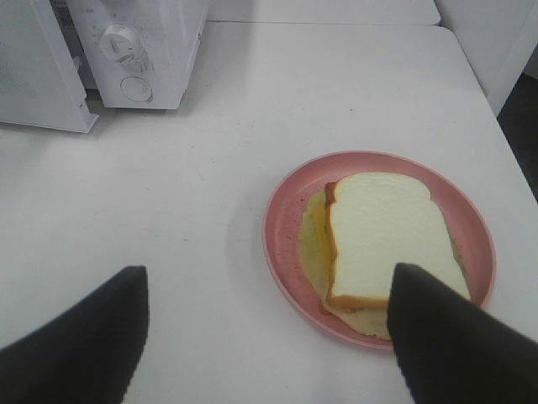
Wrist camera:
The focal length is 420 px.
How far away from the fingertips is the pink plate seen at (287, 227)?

~11.7 inches

